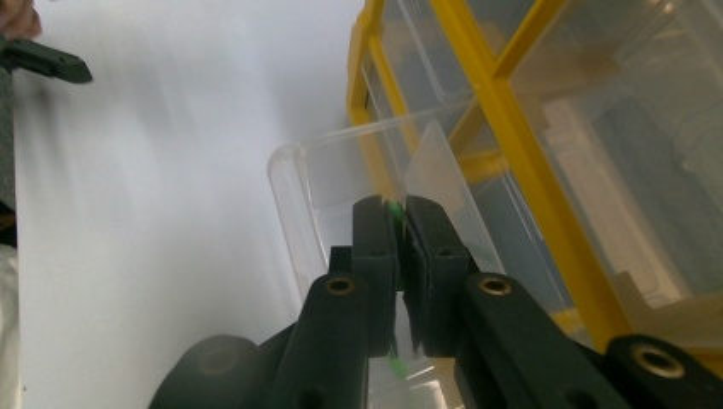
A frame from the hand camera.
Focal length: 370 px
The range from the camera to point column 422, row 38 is 19.4 cm.
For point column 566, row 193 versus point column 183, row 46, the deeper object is point column 183, row 46.
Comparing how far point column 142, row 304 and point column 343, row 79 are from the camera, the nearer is point column 142, row 304.
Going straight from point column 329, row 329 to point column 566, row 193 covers 12.5 cm.
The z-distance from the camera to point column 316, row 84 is 40.8 cm.
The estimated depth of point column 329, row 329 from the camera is 6.1 cm.
